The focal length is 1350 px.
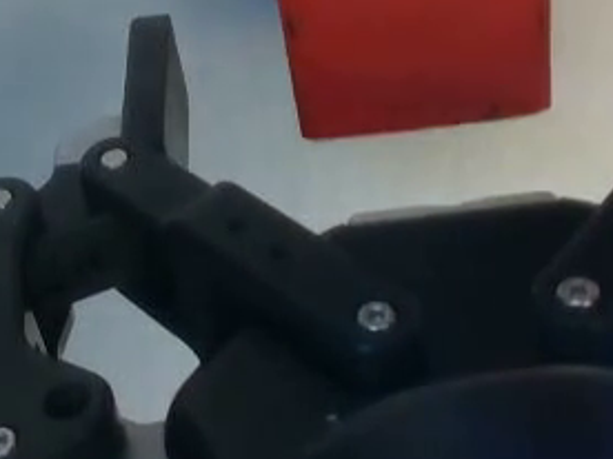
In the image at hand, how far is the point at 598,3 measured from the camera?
308 millimetres

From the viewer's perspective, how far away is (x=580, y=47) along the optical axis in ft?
1.040

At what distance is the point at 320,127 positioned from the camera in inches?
10.44

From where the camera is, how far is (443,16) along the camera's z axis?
0.245 meters

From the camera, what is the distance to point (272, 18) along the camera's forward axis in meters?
0.311

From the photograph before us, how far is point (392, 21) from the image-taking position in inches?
9.68

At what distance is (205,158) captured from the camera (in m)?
0.340

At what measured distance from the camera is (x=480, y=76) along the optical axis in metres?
0.255
